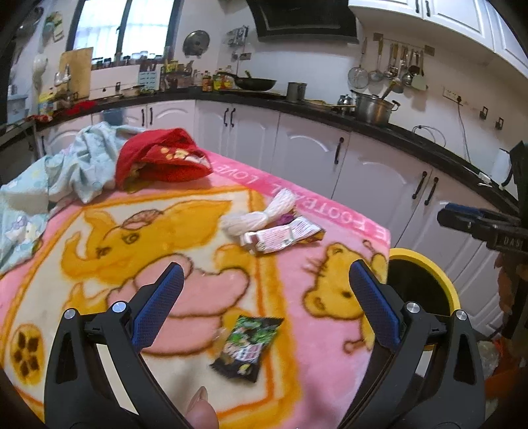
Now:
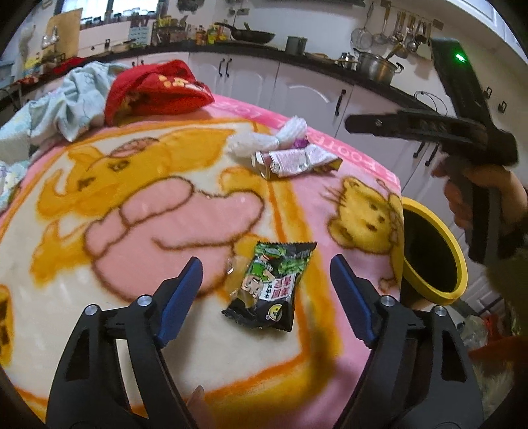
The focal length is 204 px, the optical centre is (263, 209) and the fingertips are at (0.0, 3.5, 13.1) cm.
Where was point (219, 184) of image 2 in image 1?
[213, 262]
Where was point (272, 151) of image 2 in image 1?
[259, 231]
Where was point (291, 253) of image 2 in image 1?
[265, 325]
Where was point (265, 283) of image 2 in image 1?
[241, 347]
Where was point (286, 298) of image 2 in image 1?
[253, 360]
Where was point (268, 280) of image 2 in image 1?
[244, 345]
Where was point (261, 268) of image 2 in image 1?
[239, 337]
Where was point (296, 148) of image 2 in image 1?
[282, 224]
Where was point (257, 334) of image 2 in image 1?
[233, 382]
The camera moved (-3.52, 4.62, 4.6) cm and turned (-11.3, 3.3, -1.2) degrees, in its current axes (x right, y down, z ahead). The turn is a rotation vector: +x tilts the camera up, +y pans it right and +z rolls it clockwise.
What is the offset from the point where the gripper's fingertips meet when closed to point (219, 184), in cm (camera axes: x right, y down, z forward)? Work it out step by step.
In image 1: (213, 262)
Lens distortion: too large to triangulate
Depth ≈ 22.6 cm
Right of the camera ≈ -5.0 cm
Down from the camera ≈ -2.9 cm
Offset = (right, down, depth) - fingertips = (-5.0, -2.9, 22.6) - (0.0, 3.5, 13.1) = (-5.0, -6.4, 9.5) cm
Between the fingers? no
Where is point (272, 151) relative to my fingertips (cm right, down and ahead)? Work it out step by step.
In image 1: (259, 231)
Lens distortion: small
With the camera's turn undone = (259, 231) rotated by (11.3, -3.3, 1.2) degrees = (247, 190)
Parallax in y = 190 - 151 = 39 px
Pixels from centre = 190 - 209 = -19 px
Depth = (focal length · move down - pixels from centre · move ahead) / parallax = (204 · 4.62 - (-19) · 4.6) / 39 = (942.48 - (-87.4)) / 39 = 1029.88 / 39 = 26.4 cm
Right of the camera ≈ 1.1 cm
Down from the camera ≈ -7.7 cm
Offset = (right, down, depth) - fingertips = (1.1, -7.7, 26.4) - (0.0, 3.5, 13.1) = (1.1, -11.2, 13.3) cm
Between the fingers? no
